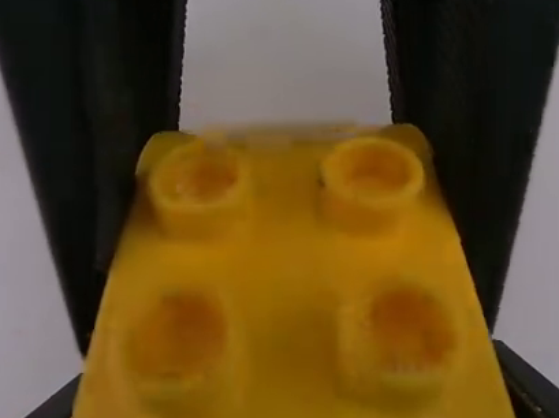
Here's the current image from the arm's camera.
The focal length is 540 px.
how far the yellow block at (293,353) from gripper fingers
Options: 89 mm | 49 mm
49 mm

